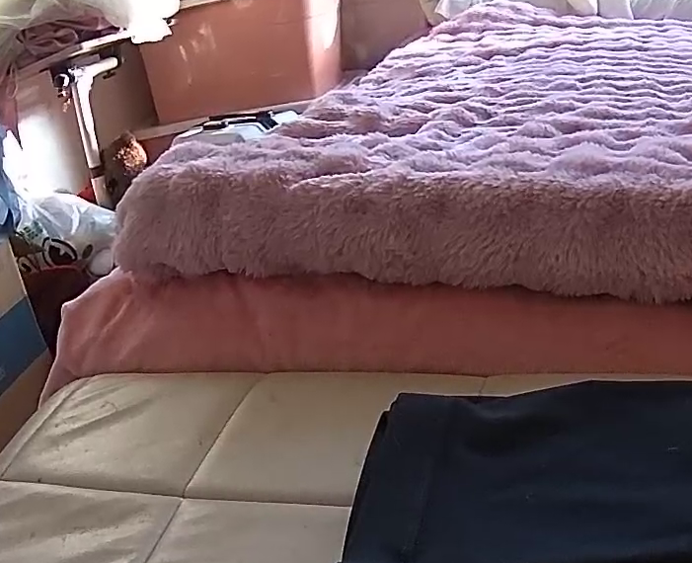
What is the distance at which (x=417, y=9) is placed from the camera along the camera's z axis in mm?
2300

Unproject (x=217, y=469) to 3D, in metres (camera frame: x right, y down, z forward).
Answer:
(-0.113, 0.155, 0.609)

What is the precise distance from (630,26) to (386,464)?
188.1 cm

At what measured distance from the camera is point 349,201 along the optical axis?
0.714 metres

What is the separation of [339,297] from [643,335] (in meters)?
0.296

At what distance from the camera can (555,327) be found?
63.7cm

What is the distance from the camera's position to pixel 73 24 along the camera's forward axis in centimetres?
154.6

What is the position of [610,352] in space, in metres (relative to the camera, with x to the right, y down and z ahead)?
(0.230, 0.059, 0.611)

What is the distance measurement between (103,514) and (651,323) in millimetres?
505

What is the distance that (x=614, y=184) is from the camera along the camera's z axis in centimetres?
61.9

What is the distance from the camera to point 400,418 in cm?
53.8

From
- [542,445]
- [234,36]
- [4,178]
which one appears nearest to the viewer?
[542,445]

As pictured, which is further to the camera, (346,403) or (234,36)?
(234,36)

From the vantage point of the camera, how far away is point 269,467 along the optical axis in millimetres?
598

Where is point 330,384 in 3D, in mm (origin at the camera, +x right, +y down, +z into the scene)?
(-16, 97, 695)

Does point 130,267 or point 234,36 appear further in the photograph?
point 234,36

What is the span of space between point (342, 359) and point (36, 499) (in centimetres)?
32.5

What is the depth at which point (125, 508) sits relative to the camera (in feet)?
1.910

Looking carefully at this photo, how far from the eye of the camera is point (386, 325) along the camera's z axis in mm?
705

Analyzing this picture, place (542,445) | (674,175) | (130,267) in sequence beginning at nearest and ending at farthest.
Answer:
(542,445) → (674,175) → (130,267)

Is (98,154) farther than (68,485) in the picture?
Yes

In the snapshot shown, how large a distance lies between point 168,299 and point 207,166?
15.1cm

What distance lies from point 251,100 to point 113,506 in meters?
1.720
